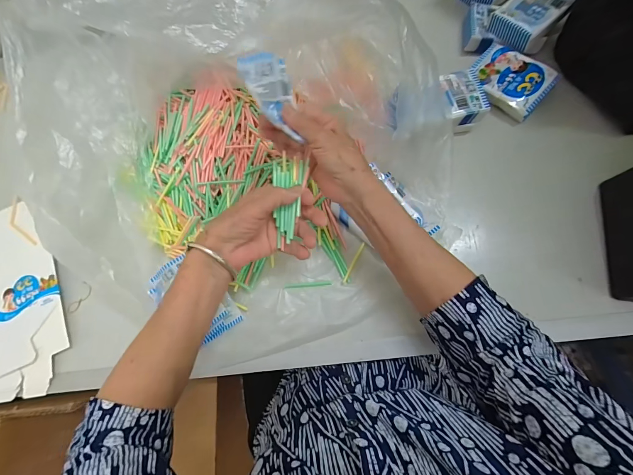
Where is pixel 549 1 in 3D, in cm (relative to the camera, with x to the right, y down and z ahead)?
(33.1, -33.5, 41.0)

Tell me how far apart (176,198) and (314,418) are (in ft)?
1.11

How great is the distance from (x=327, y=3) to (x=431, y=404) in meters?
0.45

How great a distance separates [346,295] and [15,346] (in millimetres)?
475

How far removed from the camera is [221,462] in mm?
484

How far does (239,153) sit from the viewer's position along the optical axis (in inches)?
17.15

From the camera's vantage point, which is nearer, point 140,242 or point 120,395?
point 120,395

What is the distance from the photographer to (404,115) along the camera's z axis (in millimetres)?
352

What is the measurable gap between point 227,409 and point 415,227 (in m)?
0.45

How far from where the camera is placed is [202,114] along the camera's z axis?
1.405ft

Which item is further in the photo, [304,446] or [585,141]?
[585,141]

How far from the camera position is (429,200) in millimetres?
398

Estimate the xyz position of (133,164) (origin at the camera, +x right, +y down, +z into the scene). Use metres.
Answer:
(-0.252, -0.101, 0.403)

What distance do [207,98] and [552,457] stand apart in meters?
0.54

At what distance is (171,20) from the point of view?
30.3 cm

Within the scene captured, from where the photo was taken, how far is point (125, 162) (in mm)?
399

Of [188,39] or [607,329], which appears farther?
[607,329]

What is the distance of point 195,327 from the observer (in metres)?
0.30

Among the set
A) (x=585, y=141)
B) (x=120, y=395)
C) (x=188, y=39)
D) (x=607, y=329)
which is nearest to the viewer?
(x=120, y=395)

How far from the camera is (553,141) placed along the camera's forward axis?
1.499ft

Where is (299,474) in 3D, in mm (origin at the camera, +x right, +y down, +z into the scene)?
(-15, 197, 251)

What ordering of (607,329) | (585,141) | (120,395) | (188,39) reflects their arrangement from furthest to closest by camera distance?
1. (585,141)
2. (607,329)
3. (188,39)
4. (120,395)

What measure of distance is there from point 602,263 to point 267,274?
0.43 metres
